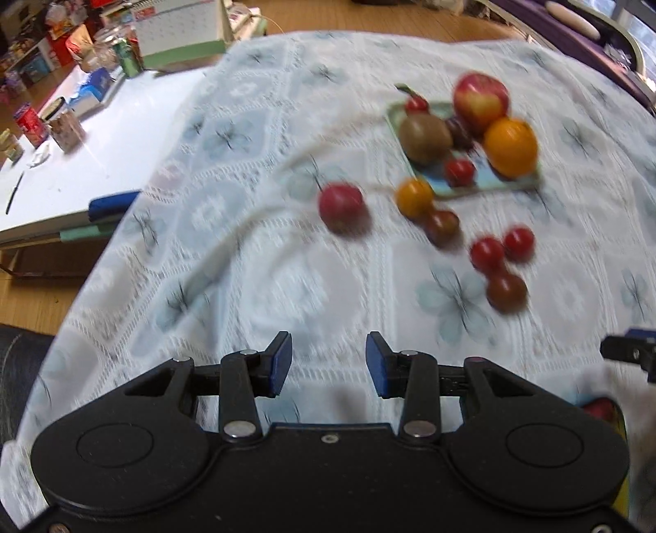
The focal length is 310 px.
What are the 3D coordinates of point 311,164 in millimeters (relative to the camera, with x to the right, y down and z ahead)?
(-22, -108, 312)

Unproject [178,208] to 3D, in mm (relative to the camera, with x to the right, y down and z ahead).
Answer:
(-202, -77, 363)

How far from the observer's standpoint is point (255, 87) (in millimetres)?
431

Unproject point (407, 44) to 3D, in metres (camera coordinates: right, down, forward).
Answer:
(0.148, -0.437, 0.472)

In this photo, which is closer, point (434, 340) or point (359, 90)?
point (434, 340)

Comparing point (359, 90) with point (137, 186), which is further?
point (137, 186)

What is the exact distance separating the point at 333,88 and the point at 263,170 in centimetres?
17.8

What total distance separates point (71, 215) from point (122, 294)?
397 mm

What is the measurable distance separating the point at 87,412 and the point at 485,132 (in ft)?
1.36

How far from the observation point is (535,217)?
0.942 feet

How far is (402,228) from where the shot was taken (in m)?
0.28

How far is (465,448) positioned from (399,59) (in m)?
0.56

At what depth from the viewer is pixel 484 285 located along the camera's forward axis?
258mm

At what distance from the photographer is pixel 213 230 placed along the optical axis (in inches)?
12.13

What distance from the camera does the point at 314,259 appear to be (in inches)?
10.28

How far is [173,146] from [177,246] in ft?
0.89

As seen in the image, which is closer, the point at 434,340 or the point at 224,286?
the point at 434,340

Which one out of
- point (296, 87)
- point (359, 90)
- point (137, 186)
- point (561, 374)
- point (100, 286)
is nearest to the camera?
point (561, 374)

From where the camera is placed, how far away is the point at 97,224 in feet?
1.55

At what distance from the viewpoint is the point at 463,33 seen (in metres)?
1.41

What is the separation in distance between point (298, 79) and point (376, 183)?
0.27m

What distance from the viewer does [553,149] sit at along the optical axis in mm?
330

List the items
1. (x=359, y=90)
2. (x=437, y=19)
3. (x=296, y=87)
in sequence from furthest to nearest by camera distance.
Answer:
1. (x=437, y=19)
2. (x=296, y=87)
3. (x=359, y=90)
